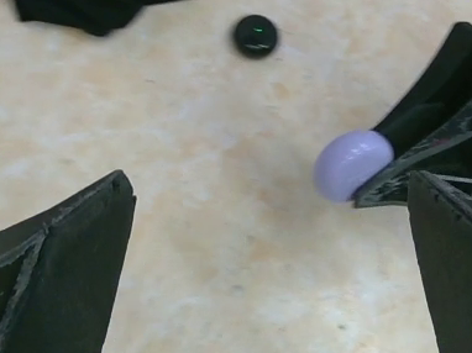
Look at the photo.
The estimate for the length of the light purple round puck at x=356, y=154 is 48 mm.
The light purple round puck at x=356, y=154 lies at roughly 274 mm from the camera.
The true width of the black round puck at x=255, y=35 is 44 mm.
Width-wise, the light purple round puck at x=356, y=154 comes in at 29 mm.
